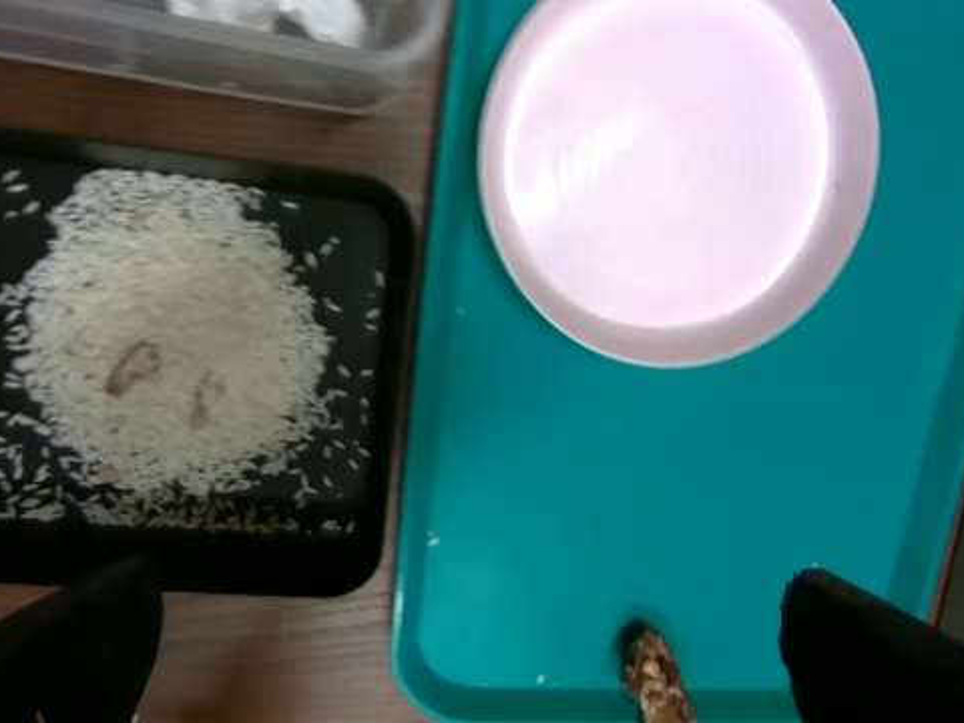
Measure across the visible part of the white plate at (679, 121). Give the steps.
Actual span ≈ 18.9 cm
Opposite edges: (480, 182), (874, 182)
Span in the image = 874 - 480 = 394 px
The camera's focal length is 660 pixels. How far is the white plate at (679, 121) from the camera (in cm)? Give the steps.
Depth = focal length × actual span / span in the image = 660 × 18.9 / 394 = 31.7 cm
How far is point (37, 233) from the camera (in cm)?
27.9
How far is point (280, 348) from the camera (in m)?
0.303
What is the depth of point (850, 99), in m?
0.304
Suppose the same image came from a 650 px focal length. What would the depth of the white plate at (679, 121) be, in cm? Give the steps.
Depth = focal length × actual span / span in the image = 650 × 18.9 / 394 = 31.2 cm
